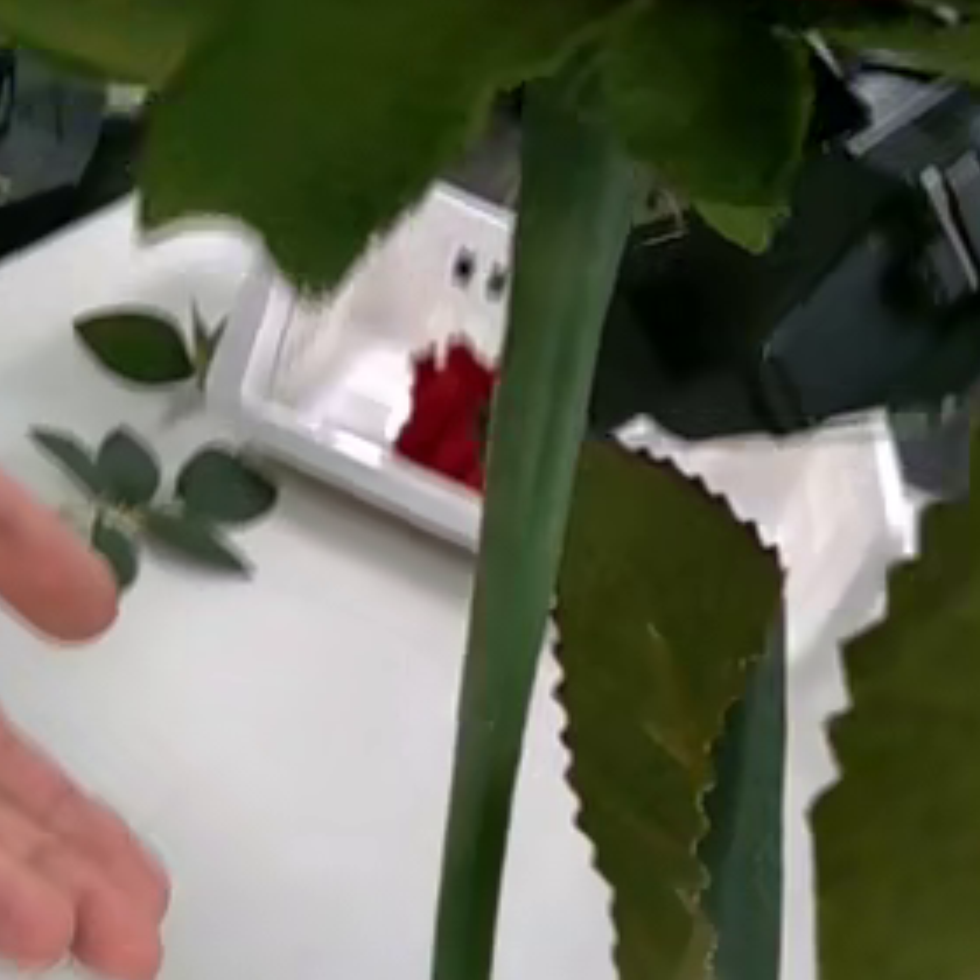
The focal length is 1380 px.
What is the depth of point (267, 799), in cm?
52.9
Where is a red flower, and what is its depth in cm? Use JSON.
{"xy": [449, 411], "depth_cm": 74.9}
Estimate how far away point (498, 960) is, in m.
0.503
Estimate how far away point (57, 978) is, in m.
0.426
